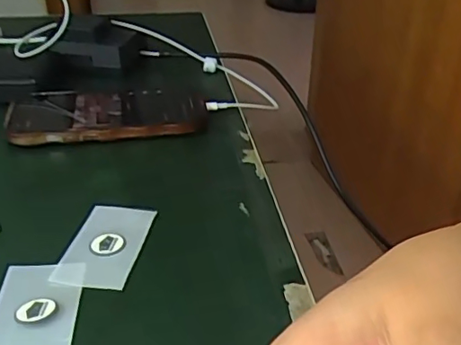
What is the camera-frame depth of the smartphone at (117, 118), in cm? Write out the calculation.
Edges: (4, 122), (205, 109)
True size across the view ≈ 16.5 cm
Apparent size = √((205 - 4)² + (122 - 109)²) = 201 px
Focal length ≈ 550 px
Depth = focal length · true size / apparent size = 550 · 16.5 / 201 = 45.1 cm
